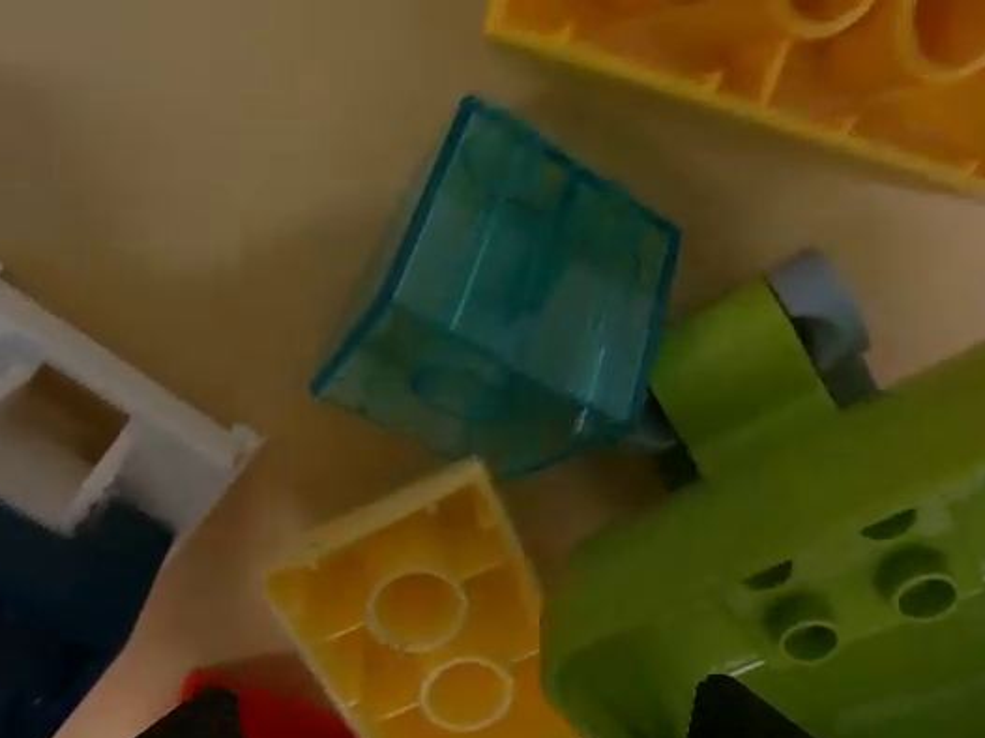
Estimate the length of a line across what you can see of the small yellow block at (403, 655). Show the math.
True span ≈ 3.1 cm
Edges: (330, 690), (539, 592)
Span in the image = √((539 - 330)² + (690 - 592)²) = 231 px
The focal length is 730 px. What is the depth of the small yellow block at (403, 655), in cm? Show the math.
Depth = focal length × true span / span in the image = 730 × 3.1 / 231 = 9.8 cm
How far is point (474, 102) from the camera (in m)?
0.081
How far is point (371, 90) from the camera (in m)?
0.092
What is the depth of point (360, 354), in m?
0.087
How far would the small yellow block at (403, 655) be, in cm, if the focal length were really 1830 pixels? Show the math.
Depth = focal length × true span / span in the image = 1830 × 3.1 / 231 = 24.6 cm
